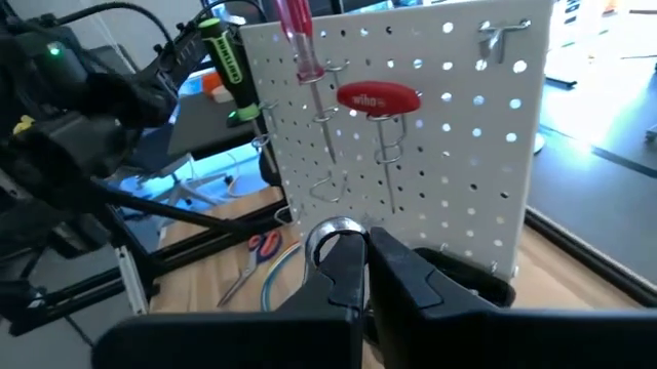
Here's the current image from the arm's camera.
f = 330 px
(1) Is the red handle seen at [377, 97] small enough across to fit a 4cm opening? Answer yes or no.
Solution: Yes
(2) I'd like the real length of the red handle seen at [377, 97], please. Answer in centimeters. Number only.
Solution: 6.8
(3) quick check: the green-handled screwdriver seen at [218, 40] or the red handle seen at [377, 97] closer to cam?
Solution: red handle
